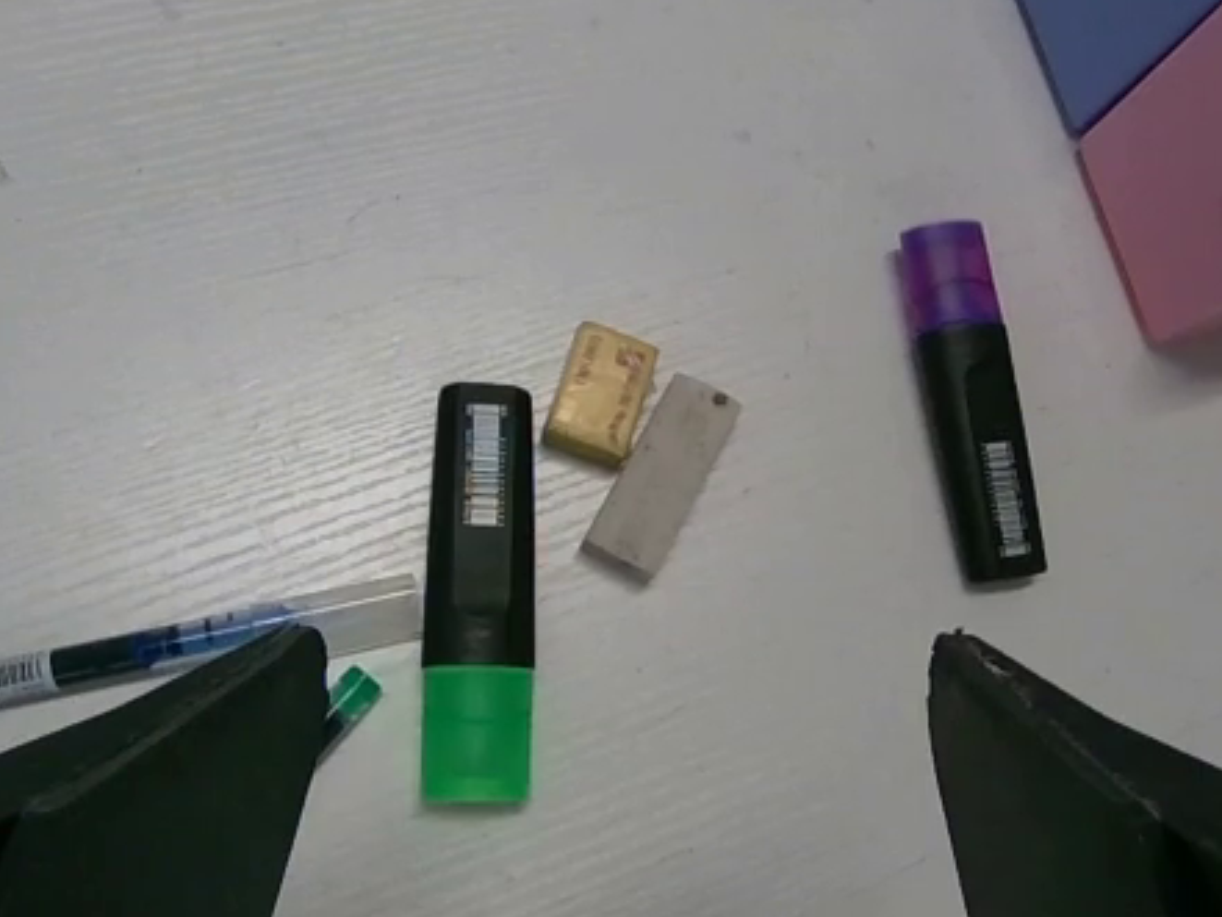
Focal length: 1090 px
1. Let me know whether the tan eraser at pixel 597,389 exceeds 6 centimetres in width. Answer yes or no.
no
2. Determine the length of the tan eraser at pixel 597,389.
I make the tan eraser at pixel 597,389 about 3.5 centimetres.
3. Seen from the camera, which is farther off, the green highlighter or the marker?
The marker.
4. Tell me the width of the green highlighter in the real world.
2.6 centimetres or so.
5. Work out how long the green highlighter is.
It's about 10.4 centimetres long.
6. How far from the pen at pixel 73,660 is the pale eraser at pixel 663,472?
~14.7 centimetres
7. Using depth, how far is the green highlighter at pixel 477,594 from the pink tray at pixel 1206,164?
Close to 23.1 centimetres.
